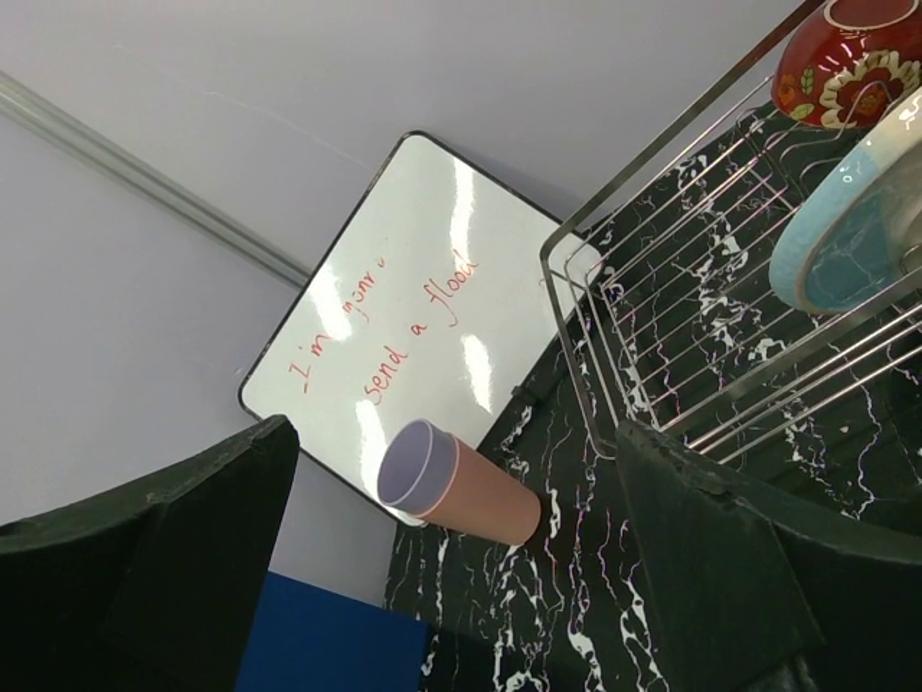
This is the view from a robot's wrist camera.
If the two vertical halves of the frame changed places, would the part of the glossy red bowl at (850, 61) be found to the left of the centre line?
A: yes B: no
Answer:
A
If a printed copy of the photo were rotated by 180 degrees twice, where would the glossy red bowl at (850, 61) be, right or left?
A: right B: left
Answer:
A
